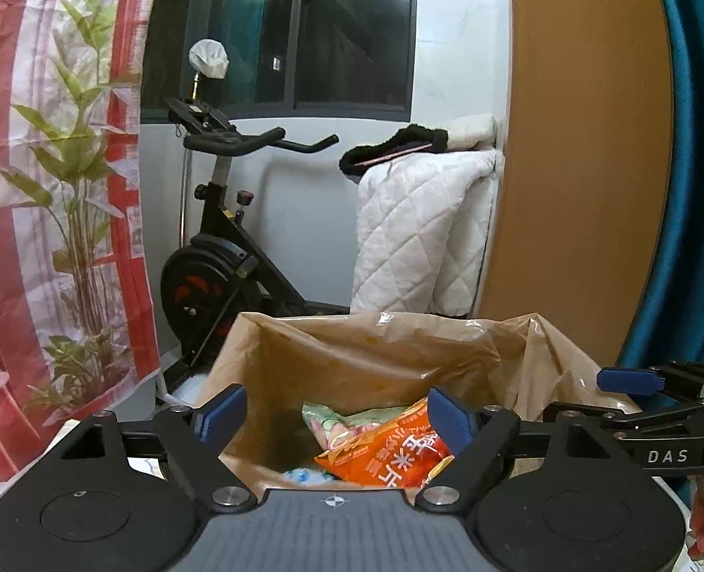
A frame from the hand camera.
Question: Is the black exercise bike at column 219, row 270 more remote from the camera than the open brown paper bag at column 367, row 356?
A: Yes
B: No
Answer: A

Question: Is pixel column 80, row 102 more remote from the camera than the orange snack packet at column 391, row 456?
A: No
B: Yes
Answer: B

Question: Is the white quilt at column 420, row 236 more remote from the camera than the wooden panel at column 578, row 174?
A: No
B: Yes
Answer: B

